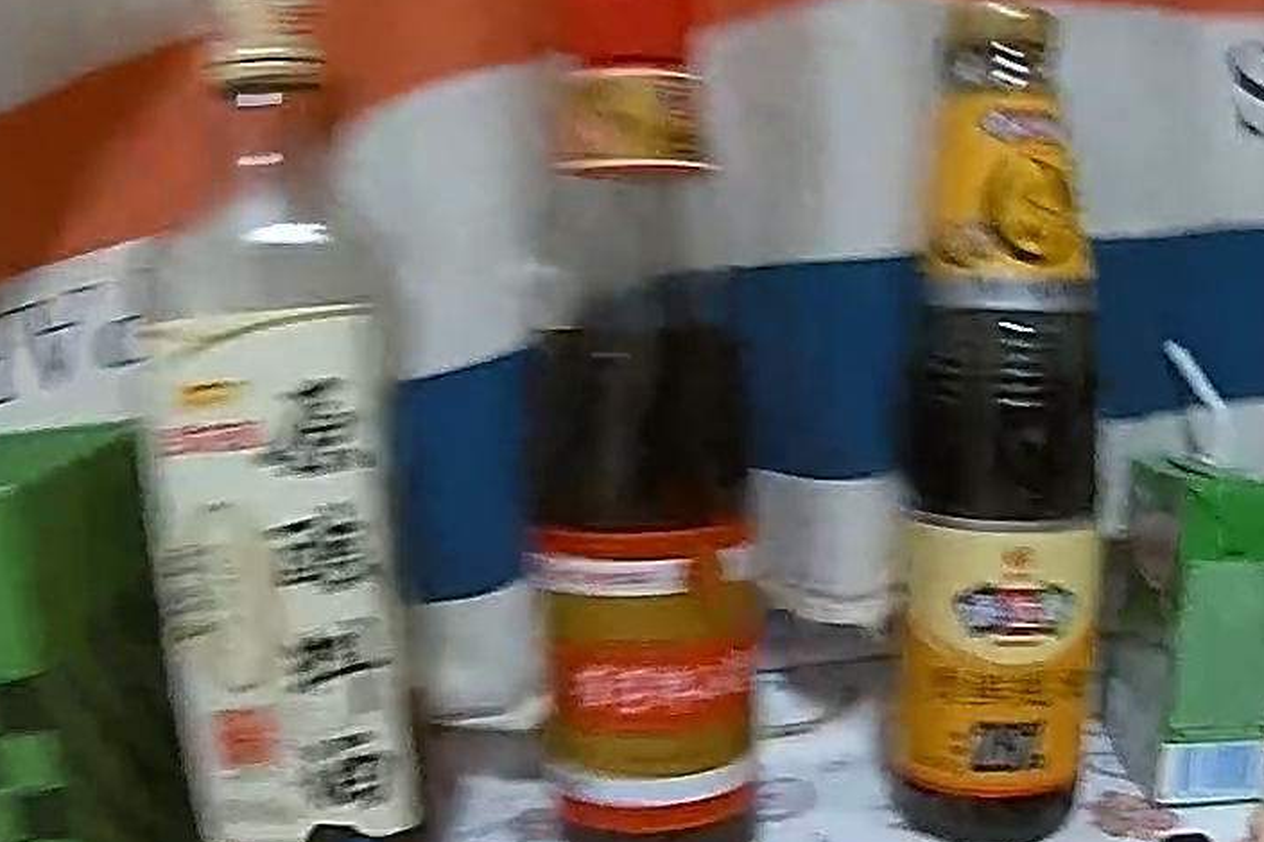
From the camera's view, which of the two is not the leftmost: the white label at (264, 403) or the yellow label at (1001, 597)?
the yellow label

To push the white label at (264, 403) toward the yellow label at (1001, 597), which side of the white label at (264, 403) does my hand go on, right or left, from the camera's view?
left

